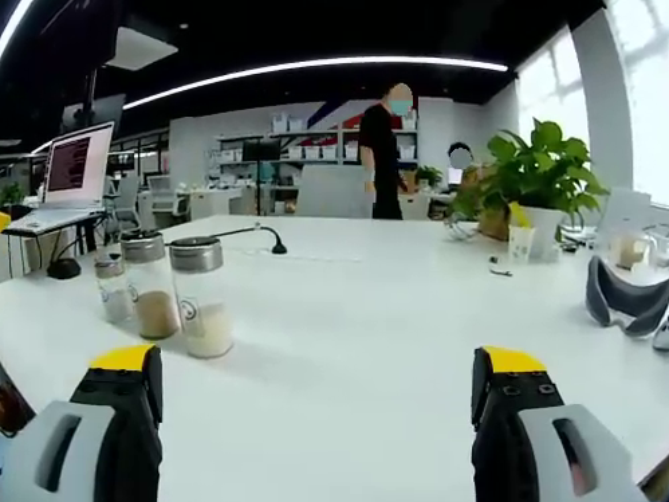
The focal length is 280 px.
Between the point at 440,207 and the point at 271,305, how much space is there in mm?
3179

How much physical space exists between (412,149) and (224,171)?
12.018ft

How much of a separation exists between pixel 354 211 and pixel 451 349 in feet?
4.352

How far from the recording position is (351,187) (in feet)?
5.182

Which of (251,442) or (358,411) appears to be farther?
(358,411)

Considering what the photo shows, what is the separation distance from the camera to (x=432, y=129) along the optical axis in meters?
4.797

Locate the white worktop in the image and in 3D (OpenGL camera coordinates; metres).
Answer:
(402, 330), at (0.086, -0.101, -0.338)

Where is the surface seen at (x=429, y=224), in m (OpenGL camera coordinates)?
(0.380, 0.099, -1.079)

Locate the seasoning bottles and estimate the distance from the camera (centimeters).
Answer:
(201,295), 24.8 centimeters

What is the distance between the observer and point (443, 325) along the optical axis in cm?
34.3

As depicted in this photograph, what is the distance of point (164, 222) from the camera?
3.447 meters

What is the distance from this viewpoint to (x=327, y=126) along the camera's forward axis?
5159 mm

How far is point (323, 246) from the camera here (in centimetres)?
74.2

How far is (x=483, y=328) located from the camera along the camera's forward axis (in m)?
0.326

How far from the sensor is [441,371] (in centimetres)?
25.4

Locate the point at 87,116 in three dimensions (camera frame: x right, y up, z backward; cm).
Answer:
(-77.6, 40.1, -55.1)

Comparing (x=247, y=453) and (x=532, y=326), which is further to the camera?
(x=532, y=326)

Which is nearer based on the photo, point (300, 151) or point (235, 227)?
point (235, 227)

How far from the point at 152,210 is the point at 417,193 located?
11.581ft
